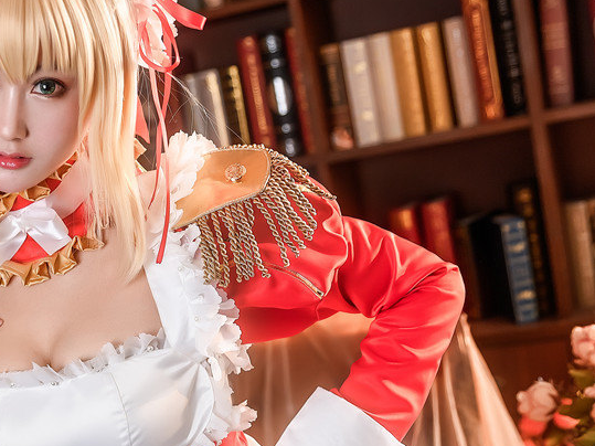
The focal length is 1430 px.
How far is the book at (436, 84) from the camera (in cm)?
280.7
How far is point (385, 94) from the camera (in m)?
2.825
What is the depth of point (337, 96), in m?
2.898
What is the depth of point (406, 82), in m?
2.807
